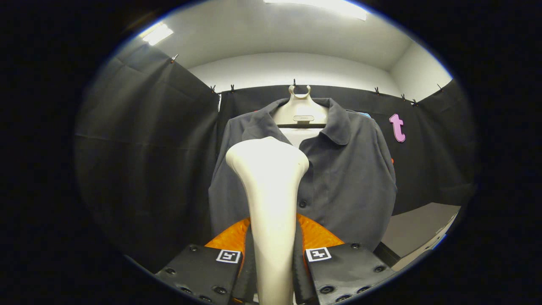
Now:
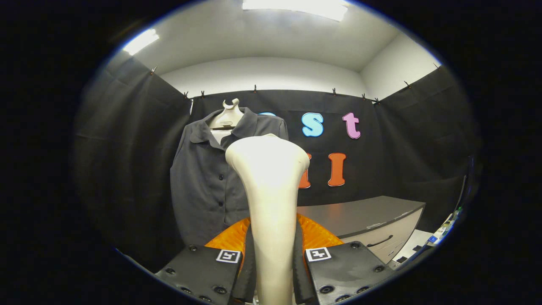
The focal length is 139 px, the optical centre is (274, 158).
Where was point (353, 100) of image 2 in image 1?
[395, 100]
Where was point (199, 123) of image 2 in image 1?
[254, 117]
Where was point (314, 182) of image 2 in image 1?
hidden
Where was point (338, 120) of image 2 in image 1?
[385, 122]
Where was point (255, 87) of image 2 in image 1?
[294, 81]
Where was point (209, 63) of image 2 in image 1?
[234, 59]
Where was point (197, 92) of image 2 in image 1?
[225, 86]
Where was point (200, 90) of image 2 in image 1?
[229, 84]
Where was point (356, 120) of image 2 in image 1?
[401, 122]
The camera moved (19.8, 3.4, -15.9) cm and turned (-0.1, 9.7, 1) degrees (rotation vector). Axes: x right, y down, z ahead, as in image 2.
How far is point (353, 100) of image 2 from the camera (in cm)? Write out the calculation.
Same point in image 1: (395, 100)
Lens distortion: too large to triangulate
Depth by eye ≈ 128.9 cm
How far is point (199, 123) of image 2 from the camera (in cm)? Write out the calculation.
Same point in image 1: (254, 117)
Lens distortion: too large to triangulate
Depth by eye ≈ 49.5 cm
